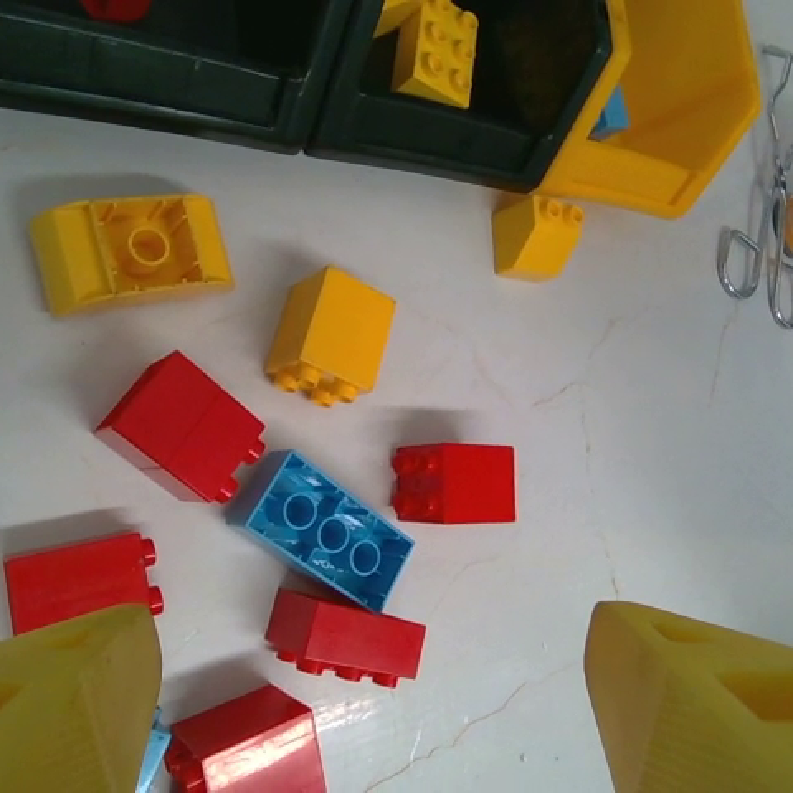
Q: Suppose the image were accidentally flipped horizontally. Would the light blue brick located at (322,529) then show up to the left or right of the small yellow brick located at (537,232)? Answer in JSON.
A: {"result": "right"}
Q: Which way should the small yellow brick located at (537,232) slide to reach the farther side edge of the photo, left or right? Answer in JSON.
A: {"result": "left"}
